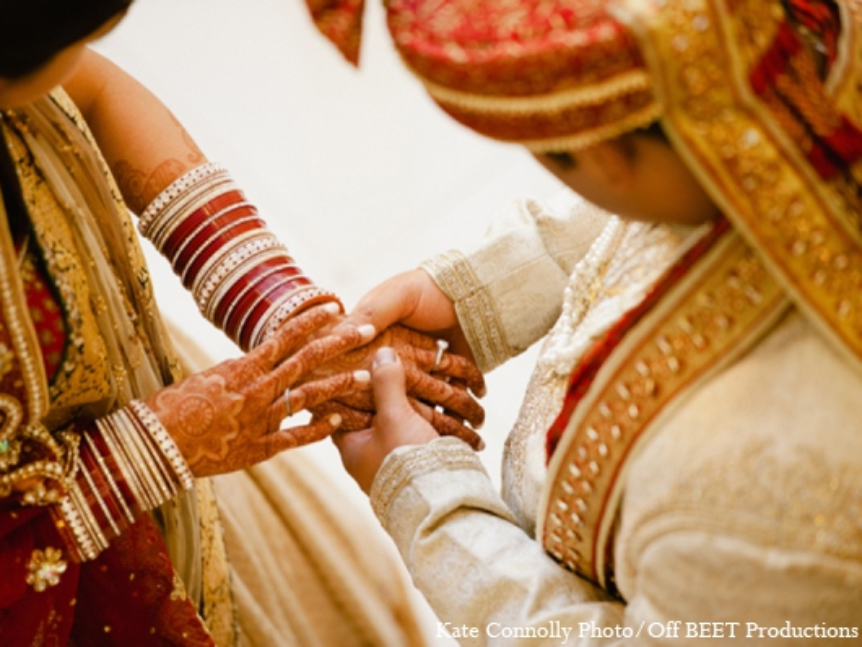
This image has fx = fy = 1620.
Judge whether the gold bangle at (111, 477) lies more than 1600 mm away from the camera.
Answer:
No.
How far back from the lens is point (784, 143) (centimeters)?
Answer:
79.3
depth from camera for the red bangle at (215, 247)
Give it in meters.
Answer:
1.163
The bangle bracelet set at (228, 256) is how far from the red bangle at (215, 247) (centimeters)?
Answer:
1.1
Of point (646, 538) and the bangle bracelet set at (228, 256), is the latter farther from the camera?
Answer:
Yes.
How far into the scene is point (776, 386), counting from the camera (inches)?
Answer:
33.1
